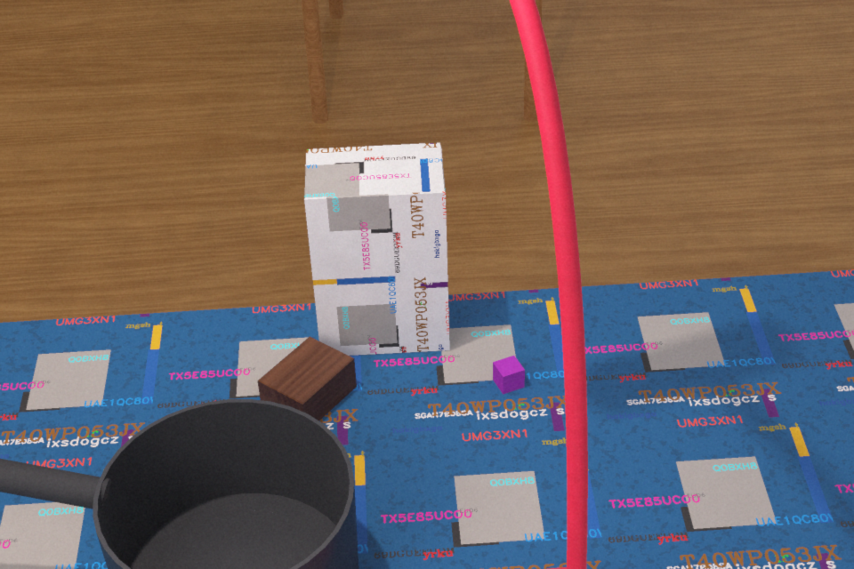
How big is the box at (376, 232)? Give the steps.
True span ≈ 17.2 cm
Edges: (372, 146), (382, 353)
Apparent span = √((382 − 372)² + (353 − 146)²) = 207 px
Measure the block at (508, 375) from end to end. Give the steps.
True span ≈ 2.6 cm
Edges: (503, 359), (514, 390)
Apparent span = √((514 − 503)² + (390 − 359)²) = 33 px
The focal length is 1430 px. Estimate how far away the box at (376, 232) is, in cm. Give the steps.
Depth = focal length × true span / apparent span = 1430 × 17.2 / 207 = 118.8 cm
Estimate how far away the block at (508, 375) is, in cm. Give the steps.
Depth = focal length × true span / apparent span = 1430 × 2.6 / 33 = 112.7 cm
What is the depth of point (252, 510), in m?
1.040
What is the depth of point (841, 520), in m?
1.022
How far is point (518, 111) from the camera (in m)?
2.585
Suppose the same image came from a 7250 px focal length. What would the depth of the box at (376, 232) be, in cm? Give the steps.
Depth = focal length × true span / apparent span = 7250 × 17.2 / 207 = 602.4 cm
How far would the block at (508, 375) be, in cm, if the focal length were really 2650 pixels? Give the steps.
Depth = focal length × true span / apparent span = 2650 × 2.6 / 33 = 208.8 cm
